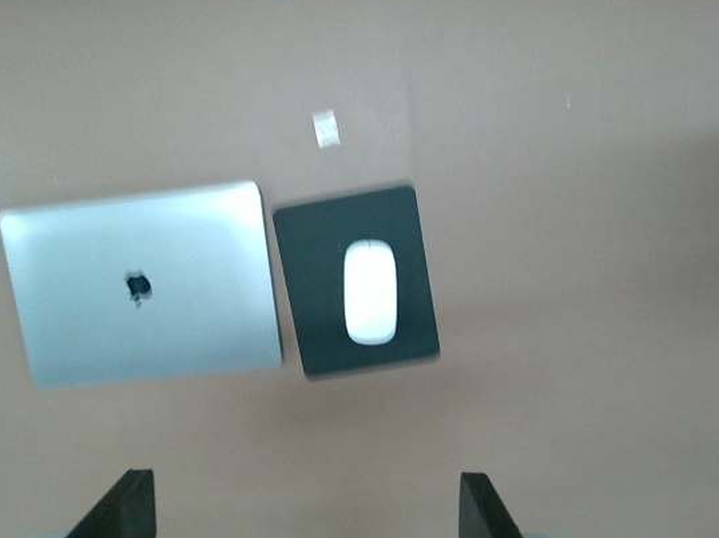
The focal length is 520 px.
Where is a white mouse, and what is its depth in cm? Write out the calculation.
Position in the image: (370, 291)
Edge pixels: (370, 240), (370, 345)
Apparent span = 345 - 240 = 105 px
True span ≈ 12.1 cm
Distance = focal length × true span / apparent span = 520 × 12.1 / 105 = 59.9 cm
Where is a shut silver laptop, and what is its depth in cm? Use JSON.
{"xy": [138, 283], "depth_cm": 59.3}
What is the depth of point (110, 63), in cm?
56.4
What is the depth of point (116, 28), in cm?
55.8
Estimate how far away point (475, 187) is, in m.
0.575
